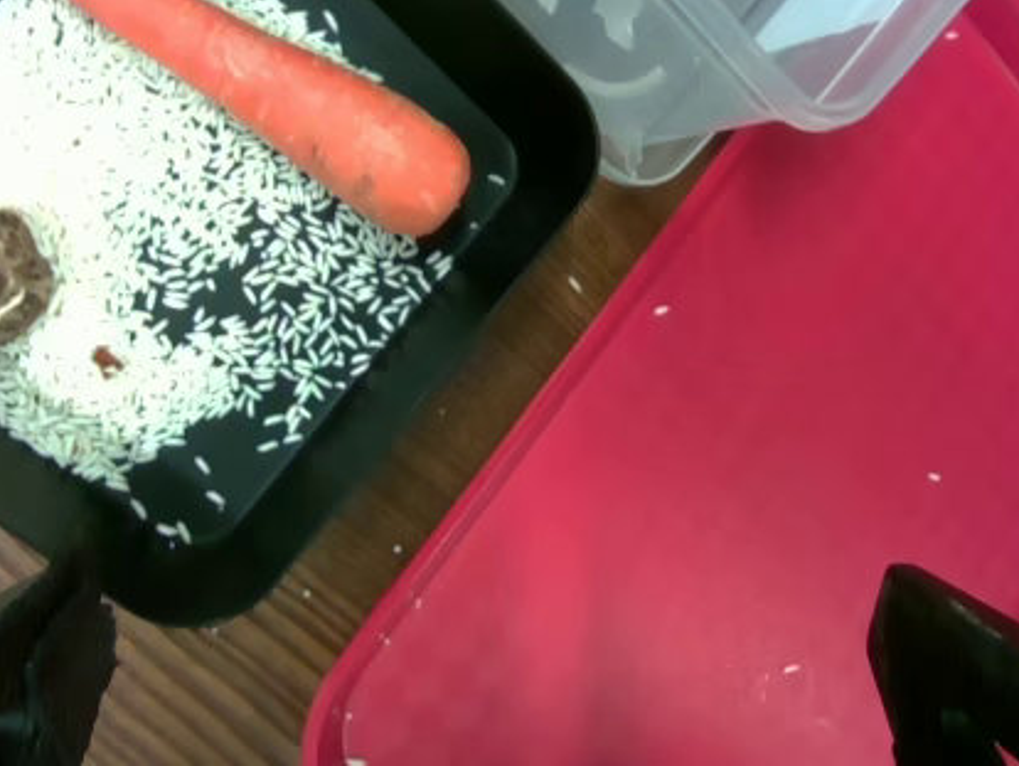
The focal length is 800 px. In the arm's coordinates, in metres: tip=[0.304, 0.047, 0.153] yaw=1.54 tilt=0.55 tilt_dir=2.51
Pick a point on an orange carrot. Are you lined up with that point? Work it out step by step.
Orange carrot: pixel (345, 126)
Spot straight below the gripper: (314, 427)
Offset right in the picture ~ 0.003 m
Offset up in the picture ~ 0.086 m
Picture right, in the arm's axes = (cos(yaw), sin(yaw)) = (cos(1.54), sin(1.54)) = (0.031, 1.000)
Picture up, in the arm's axes = (-sin(yaw), cos(yaw)) = (-1.000, 0.031)
Move = offset right * picture right + offset up * picture up = 0.003 * (0.031, 1.000) + 0.086 * (-1.000, 0.031) = (-0.086, 0.006) m
Target = tip + move = (0.304, 0.047) + (-0.086, 0.006) = (0.218, 0.053) m
Length of the move = sqrt((-0.086)**2 + 0.006**2) = 0.086 m
Lined up (within 0.02 m)? 0.086 >= 0.02, so no
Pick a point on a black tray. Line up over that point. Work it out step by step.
Black tray: pixel (431, 30)
Spot straight below the gripper: (314, 427)
Offset right in the picture ~ 0.032 m
Offset up in the picture ~ 0.123 m
Picture right, in the arm's axes = (cos(yaw), sin(yaw)) = (cos(1.54), sin(1.54)) = (0.031, 1.000)
Picture up, in the arm's axes = (-sin(yaw), cos(yaw)) = (-1.000, 0.031)
Move = offset right * picture right + offset up * picture up = 0.032 * (0.031, 1.000) + 0.123 * (-1.000, 0.031) = (-0.122, 0.036) m
Target = tip + move = (0.304, 0.047) + (-0.122, 0.036) = (0.182, 0.083) m
Length of the move = sqrt((-0.122)**2 + 0.036**2) = 0.127 m
Lined up before moving (within 0.02 m)? 0.127 >= 0.02, so no
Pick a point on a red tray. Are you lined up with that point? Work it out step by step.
Red tray: pixel (909, 363)
Spot straight below the gripper: (314, 427)
Offset right in the picture ~ 0.242 m
Offset up in the picture ~ 0.018 m
Picture right, in the arm's axes = (cos(yaw), sin(yaw)) = (cos(1.54), sin(1.54)) = (0.031, 1.000)
Picture up, in the arm's axes = (-sin(yaw), cos(yaw)) = (-1.000, 0.031)
Move = offset right * picture right + offset up * picture up = 0.242 * (0.031, 1.000) + 0.018 * (-1.000, 0.031) = (-0.010, 0.243) m
Target = tip + move = (0.304, 0.047) + (-0.010, 0.243) = (0.294, 0.290) m
Length of the move = sqrt((-0.010)**2 + 0.243**2) = 0.243 m
Lined up (within 0.02 m)? 0.243 >= 0.02, so no
